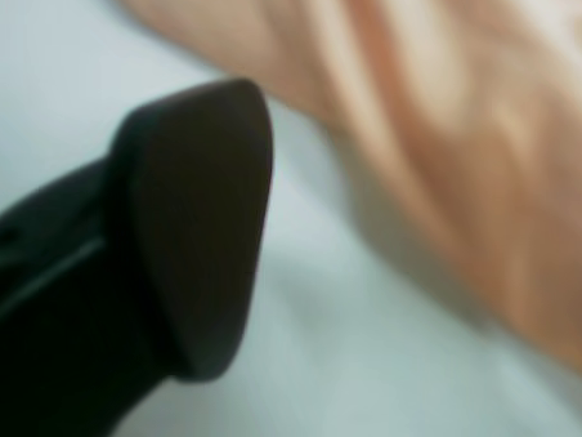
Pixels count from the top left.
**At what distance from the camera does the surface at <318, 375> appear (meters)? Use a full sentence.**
Measured from the camera, the surface at <318, 375> is 0.190m away.

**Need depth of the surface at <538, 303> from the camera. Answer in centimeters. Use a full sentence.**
In camera coordinates, the surface at <538, 303> has a depth of 16.7cm.

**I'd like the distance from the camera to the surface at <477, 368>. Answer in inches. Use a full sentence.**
Looking through the camera, the surface at <477, 368> is about 6.9in away.

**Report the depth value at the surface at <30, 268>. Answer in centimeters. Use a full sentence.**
The camera sees the surface at <30, 268> at a depth of 7.6cm.

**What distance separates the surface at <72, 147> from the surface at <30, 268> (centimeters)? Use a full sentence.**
The vector from the surface at <72, 147> to the surface at <30, 268> has a length of 16.4cm.

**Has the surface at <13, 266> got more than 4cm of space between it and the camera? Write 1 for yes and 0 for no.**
1

